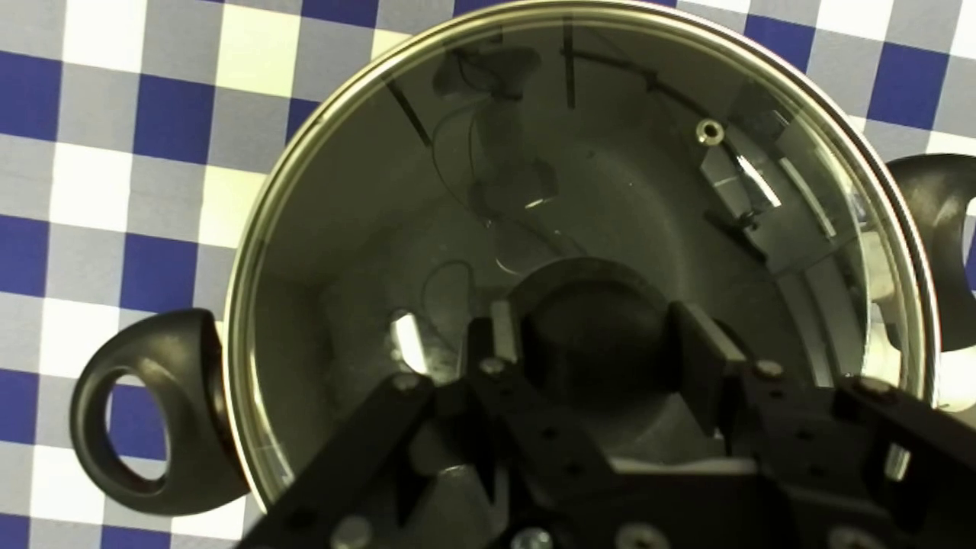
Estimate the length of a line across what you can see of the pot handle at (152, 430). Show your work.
Actual size ~ 7.8 cm
Endpoints: (134, 324), (167, 515)
Apparent size = sqrt((167 - 134)**2 + (515 - 324)**2) = 194 px
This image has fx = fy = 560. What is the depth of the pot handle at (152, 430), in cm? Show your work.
Depth = focal length * actual size / apparent size = 560 * 7.8 / 194 = 22.5 cm
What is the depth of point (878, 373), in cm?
20.0
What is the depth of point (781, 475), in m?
0.088
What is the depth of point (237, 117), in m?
0.308
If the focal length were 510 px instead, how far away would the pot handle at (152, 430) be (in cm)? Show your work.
Depth = focal length * actual size / apparent size = 510 * 7.8 / 194 = 20.5 cm
